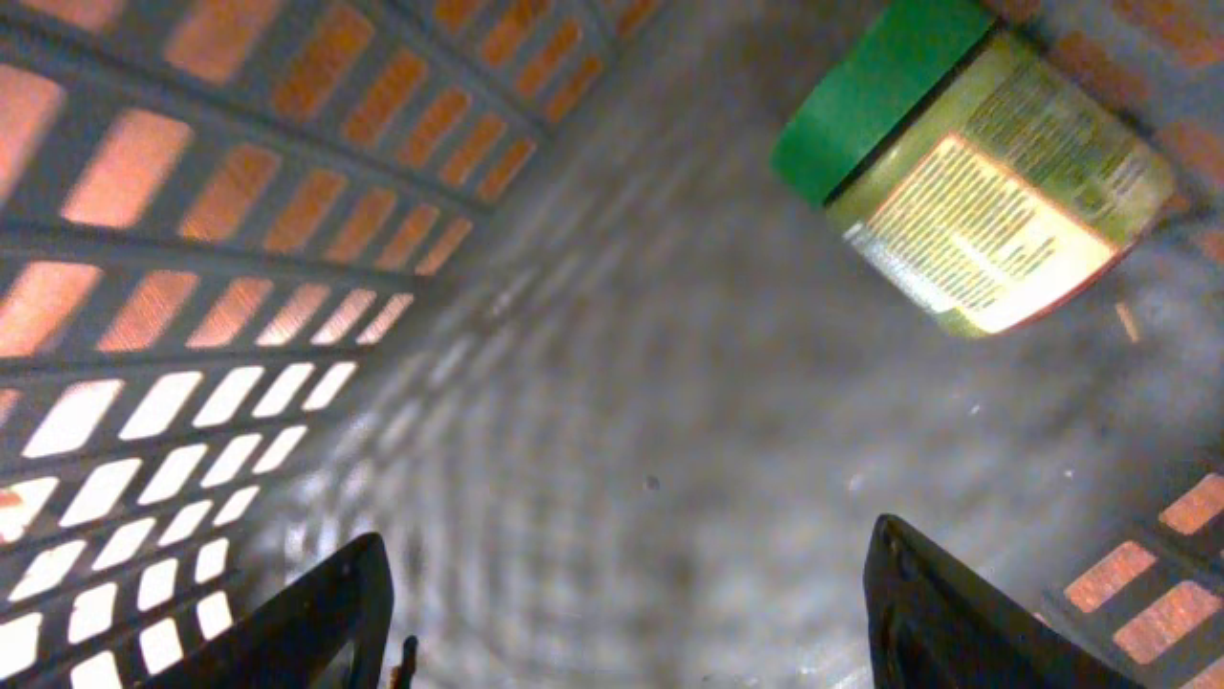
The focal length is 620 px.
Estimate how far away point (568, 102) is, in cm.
21.3
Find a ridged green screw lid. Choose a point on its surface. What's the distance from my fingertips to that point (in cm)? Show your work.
Where the fingertips would meet: at (606, 565), depth ≈ 9.5 cm
Ridged green screw lid: at (924, 35), depth ≈ 15.1 cm
Forward = object depth − fingertip depth = 15.1 − 9.5 = 5.6 cm
Right of the fingertips ≈ 7.7 cm
Down from the fingertips ≈ -11.0 cm
Distance = √(forward² + right² + down²) = √(5.6² + 7.7² + (-11.0)²) = 14.5 cm
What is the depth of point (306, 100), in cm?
13.6
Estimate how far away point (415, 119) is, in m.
0.166
